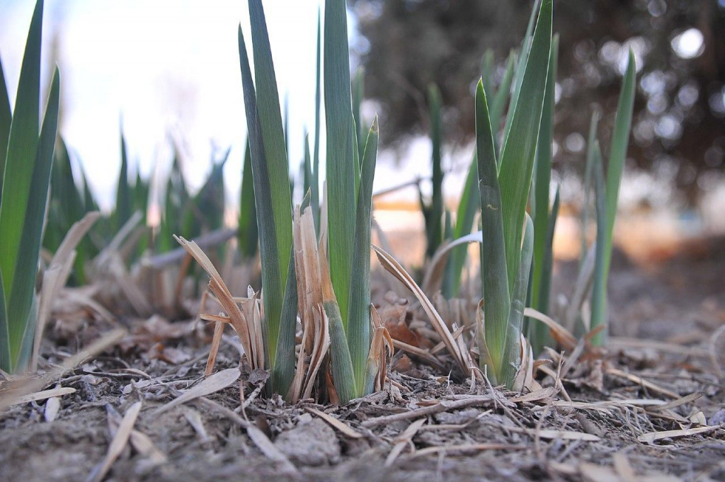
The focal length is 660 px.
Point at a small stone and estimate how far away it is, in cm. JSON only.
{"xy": [310, 444], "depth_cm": 28.7}
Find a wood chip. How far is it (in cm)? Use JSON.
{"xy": [429, 410], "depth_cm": 31.2}
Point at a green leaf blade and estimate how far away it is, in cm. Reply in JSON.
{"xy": [33, 229], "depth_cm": 35.5}
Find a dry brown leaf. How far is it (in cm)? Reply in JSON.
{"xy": [59, 276], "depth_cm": 42.5}
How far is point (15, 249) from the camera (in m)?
0.355
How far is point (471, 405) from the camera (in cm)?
32.7
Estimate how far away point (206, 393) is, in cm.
30.4
